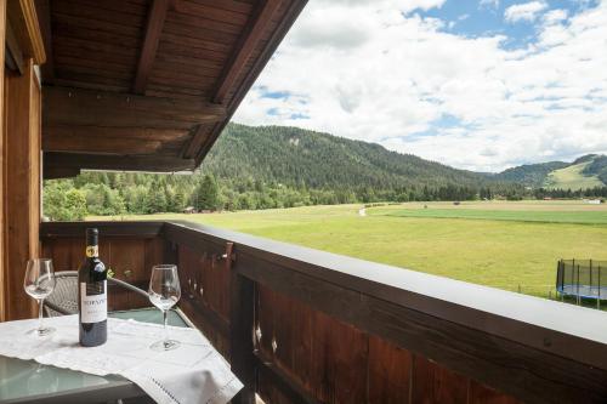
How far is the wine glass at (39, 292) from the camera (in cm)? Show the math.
Endpoints: (40, 258), (37, 335)
Actual size ~ 26.8 cm
Size in the image = sqrt((40 - 37)**2 + (335 - 258)**2) = 77 px
Focal length ~ 430 px
Distance = focal length * actual size / size in the image = 430 * 26.8 / 77 = 149.7 cm
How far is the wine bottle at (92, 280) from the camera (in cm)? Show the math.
Endpoints: (92, 227), (92, 346)
Actual size ~ 36.2 cm
Size in the image = 346 - 227 = 119 px
Distance = focal length * actual size / size in the image = 430 * 36.2 / 119 = 130.8 cm
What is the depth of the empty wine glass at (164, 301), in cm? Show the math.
Endpoints: (164, 264), (164, 350)
Actual size ~ 28.1 cm
Size in the image = 350 - 264 = 86 px
Distance = focal length * actual size / size in the image = 430 * 28.1 / 86 = 140.5 cm
